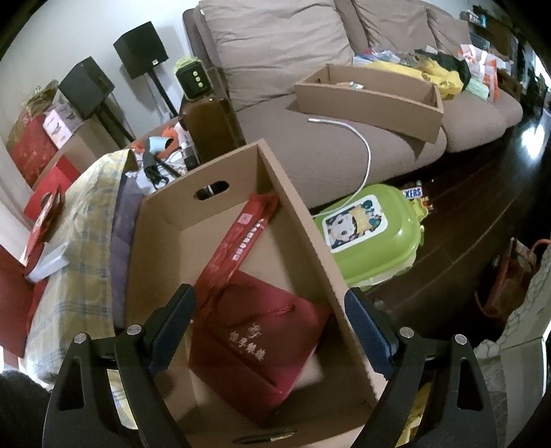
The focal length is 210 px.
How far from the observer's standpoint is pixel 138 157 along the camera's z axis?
2.060 feet

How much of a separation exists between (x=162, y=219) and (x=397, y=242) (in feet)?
1.504

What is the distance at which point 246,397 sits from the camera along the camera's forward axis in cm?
18.8

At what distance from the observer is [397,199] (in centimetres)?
39.9

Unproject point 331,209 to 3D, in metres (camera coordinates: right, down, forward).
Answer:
(0.148, -0.047, 0.486)

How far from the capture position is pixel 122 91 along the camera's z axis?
0.691 m

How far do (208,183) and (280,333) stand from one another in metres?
0.269

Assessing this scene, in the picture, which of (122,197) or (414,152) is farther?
(414,152)

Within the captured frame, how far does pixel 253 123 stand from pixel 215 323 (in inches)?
20.11

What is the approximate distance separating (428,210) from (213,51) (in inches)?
42.59

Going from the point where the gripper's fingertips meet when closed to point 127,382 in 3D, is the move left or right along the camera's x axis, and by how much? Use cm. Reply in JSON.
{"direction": "left", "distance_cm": 4.4}

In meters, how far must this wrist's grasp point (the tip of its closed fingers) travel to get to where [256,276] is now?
0.185

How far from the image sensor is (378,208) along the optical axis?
0.409 m

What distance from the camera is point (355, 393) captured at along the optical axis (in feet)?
0.568

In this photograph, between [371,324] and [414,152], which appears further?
[414,152]

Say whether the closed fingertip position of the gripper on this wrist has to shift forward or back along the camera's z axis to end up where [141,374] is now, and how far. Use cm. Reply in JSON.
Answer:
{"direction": "back", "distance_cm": 8.3}

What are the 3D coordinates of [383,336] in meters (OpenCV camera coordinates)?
(0.044, 0.041, 0.066)

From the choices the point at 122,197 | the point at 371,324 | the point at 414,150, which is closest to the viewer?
the point at 371,324

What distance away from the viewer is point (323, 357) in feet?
0.710

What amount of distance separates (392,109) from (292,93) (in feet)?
1.219

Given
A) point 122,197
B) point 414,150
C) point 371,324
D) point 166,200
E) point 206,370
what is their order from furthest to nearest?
point 414,150
point 166,200
point 122,197
point 206,370
point 371,324

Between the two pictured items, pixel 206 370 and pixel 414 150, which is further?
pixel 414 150

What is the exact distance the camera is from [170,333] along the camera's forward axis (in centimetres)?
7.6

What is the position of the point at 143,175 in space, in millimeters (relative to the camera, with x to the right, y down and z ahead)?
(-379, -163, 550)

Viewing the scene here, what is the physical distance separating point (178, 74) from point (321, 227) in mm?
461

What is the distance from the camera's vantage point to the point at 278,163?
273mm

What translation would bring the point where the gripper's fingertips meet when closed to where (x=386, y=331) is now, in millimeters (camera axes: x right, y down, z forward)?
(45, 4, -61)
